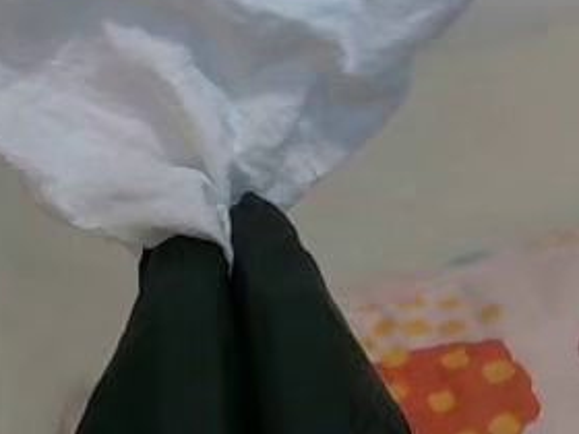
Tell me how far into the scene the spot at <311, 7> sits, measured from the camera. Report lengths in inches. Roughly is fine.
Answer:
5 inches
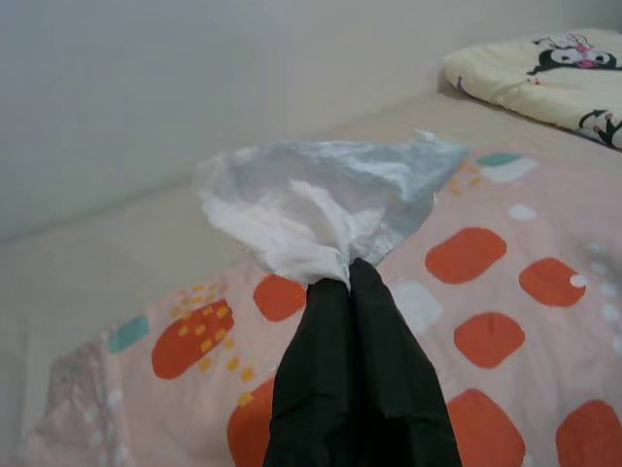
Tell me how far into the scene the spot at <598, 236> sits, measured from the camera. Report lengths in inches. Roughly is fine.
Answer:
13 inches
